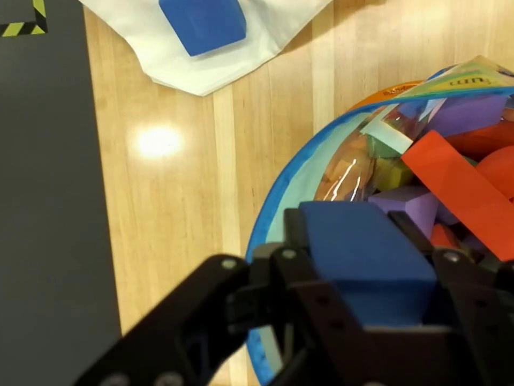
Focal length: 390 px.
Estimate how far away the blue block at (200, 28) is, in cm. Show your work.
True span ≈ 8.4 cm
Edges: (173, 28), (246, 28)
Span in the image = 246 - 173 = 73 px
Depth = focal length · true span / span in the image = 390 · 8.4 / 73 = 44.9 cm
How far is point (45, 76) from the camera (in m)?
1.730
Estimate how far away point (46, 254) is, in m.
1.955
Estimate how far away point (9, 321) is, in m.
2.084
